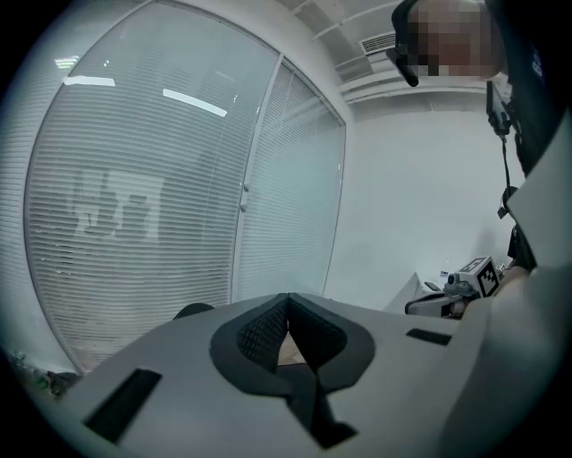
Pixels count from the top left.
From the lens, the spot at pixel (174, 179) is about 45.9 cm away.
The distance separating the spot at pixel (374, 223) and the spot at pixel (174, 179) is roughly 170.0 cm.
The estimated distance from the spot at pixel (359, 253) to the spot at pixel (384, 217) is 48.5 cm.
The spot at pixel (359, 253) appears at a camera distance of 141.4 cm.
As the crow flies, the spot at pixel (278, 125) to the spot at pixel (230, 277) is 99.4 cm.
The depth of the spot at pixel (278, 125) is 76.6 cm.
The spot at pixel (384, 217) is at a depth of 127.1 cm.
